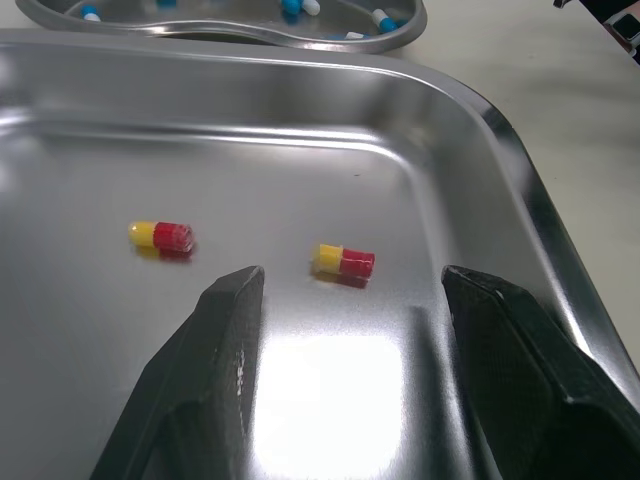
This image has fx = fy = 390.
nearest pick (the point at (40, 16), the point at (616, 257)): the point at (616, 257)
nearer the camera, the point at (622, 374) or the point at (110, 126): the point at (622, 374)
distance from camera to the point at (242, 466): 3.2 inches
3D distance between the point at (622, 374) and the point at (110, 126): 6.6 inches
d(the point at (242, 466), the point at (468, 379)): 2.2 inches
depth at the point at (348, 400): 3.8 inches
